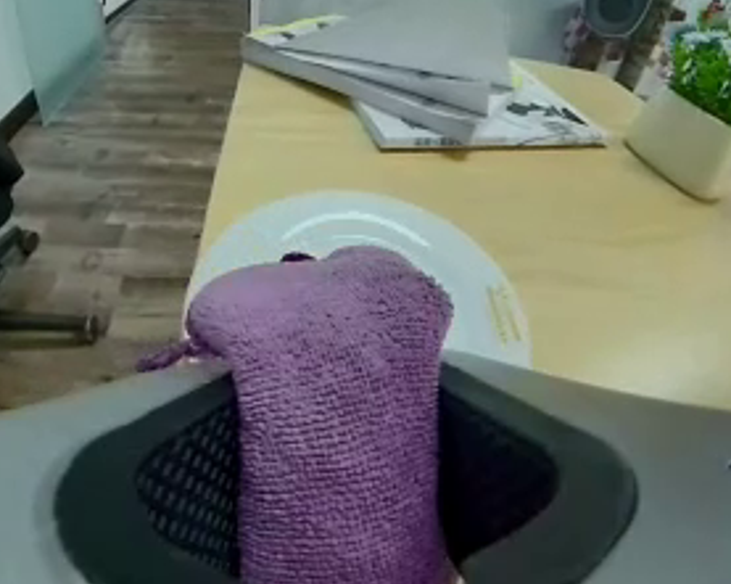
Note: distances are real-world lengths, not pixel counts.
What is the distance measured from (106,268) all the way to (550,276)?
3.696ft

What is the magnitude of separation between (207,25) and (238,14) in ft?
1.235

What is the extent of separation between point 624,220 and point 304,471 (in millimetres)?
305

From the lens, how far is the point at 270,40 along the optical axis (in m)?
0.331

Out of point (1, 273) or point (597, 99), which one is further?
point (1, 273)

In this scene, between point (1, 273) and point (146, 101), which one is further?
point (146, 101)

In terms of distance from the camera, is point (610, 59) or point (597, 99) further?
point (610, 59)

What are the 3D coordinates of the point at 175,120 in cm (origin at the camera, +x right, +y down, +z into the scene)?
(-81.5, -69.0, 146.5)

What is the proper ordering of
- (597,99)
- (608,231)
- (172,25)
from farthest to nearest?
(172,25) > (597,99) > (608,231)

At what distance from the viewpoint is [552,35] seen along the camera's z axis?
2.188 meters

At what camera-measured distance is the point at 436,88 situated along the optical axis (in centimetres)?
29.2

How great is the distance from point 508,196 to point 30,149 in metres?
1.697

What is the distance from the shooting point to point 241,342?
9.1cm

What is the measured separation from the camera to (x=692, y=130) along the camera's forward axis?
0.308 metres

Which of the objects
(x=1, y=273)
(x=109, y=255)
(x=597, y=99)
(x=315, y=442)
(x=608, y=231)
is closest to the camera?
(x=315, y=442)

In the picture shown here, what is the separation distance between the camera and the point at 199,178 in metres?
1.291

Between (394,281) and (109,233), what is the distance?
1243mm

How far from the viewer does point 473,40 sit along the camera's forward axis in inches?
11.83

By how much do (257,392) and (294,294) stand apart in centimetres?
2.5

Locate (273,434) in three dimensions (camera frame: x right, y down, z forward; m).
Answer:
(-0.019, 0.030, 0.086)

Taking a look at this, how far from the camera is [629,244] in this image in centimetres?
26.7

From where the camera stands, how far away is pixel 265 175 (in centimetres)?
24.2

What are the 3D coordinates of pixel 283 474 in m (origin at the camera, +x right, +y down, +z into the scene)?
(-0.016, 0.039, 0.085)
